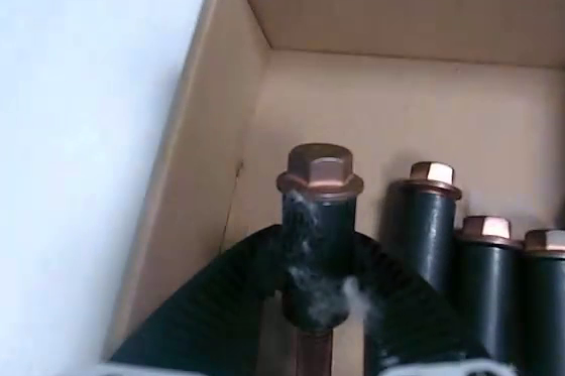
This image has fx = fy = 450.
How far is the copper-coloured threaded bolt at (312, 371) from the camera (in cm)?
13.2
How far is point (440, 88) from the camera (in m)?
0.186
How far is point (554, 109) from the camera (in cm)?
17.7
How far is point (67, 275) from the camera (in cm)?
18.0
